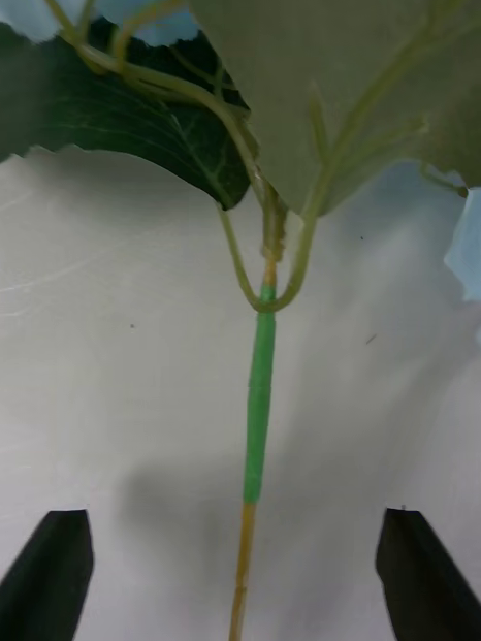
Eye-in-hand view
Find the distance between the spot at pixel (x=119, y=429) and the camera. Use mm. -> The camera is separated from the spot at pixel (x=119, y=429) by 122 millimetres.
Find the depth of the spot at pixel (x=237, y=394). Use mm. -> Along the camera's viewing axis, the spot at pixel (x=237, y=394) is 123 millimetres out.
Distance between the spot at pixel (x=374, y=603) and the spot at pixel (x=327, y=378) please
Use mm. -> The real-world distance between the spot at pixel (x=374, y=603) and the spot at pixel (x=327, y=378) is approximately 78 millimetres.
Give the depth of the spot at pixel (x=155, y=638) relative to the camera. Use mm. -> The depth at the spot at pixel (x=155, y=638) is 128 millimetres.
